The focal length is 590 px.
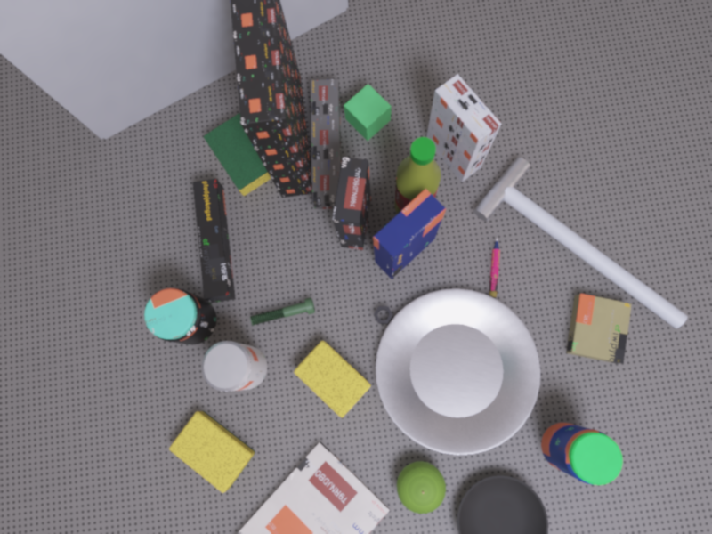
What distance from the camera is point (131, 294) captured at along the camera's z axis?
0.93 metres

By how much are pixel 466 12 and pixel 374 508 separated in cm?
80.3

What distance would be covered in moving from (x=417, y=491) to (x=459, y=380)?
173 millimetres

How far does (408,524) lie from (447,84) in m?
0.62

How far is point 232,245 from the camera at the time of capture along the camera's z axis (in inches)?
36.96

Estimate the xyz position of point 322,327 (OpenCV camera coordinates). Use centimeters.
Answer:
(-5.1, 9.2, 90.9)

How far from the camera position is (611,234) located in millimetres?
915

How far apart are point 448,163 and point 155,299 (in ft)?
1.60

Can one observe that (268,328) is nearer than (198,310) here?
No

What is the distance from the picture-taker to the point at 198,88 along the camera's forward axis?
0.99 meters

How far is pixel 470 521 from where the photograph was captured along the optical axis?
2.759 ft

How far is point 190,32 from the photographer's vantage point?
857 millimetres

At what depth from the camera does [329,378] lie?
0.86 m

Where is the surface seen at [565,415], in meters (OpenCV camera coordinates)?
(0.308, 0.218, 0.869)

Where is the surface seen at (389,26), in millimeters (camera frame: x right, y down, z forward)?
(56, -406, 997)

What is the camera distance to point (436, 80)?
0.97m

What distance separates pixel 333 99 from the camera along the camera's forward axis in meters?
0.94

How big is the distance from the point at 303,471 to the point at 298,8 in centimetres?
70.9

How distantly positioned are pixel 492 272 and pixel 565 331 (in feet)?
0.46
